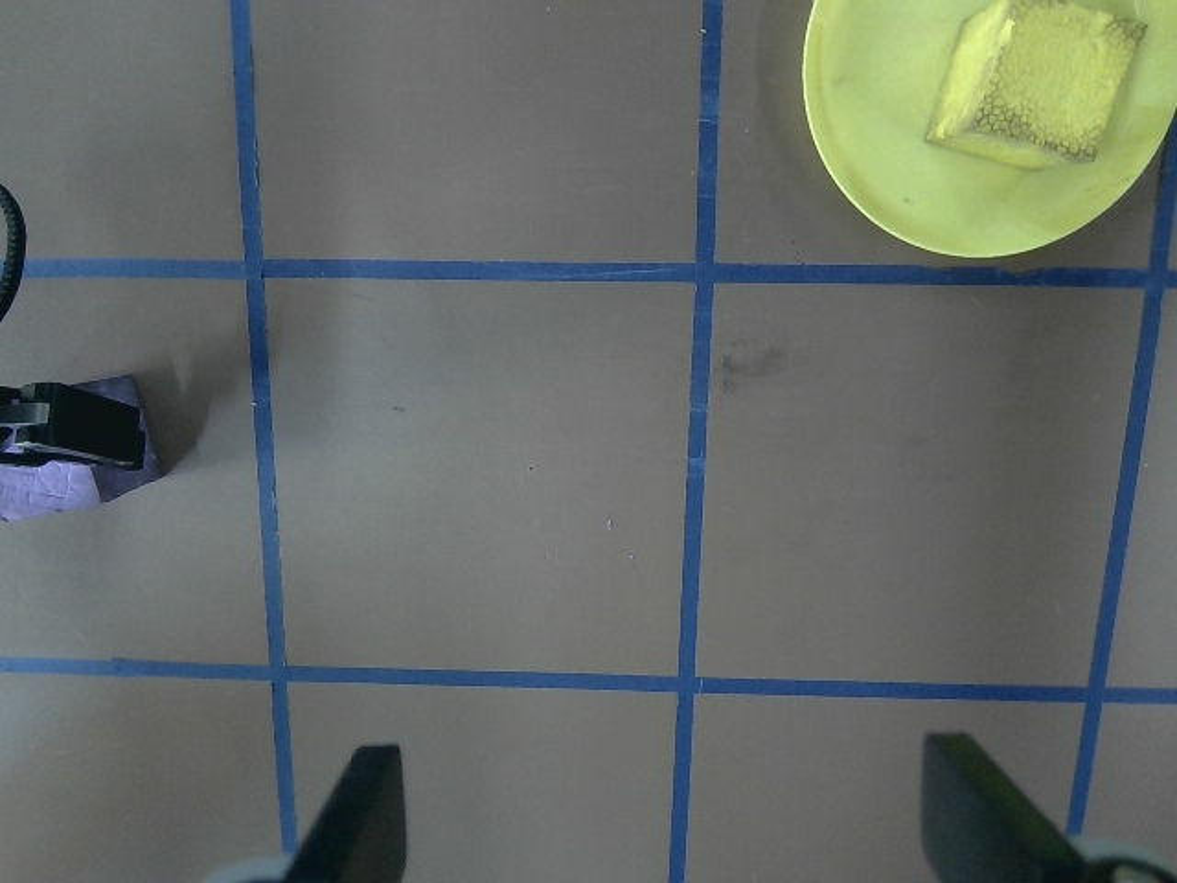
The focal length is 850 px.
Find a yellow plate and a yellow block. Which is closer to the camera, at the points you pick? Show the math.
Yellow plate: pixel (881, 129), depth ~ 43.6 cm
Yellow block: pixel (1032, 83), depth ~ 37.2 cm
Depths: 37.2 < 43.6
Closer: yellow block
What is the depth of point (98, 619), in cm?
51.1
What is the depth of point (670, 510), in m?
0.48
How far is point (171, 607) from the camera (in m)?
0.51
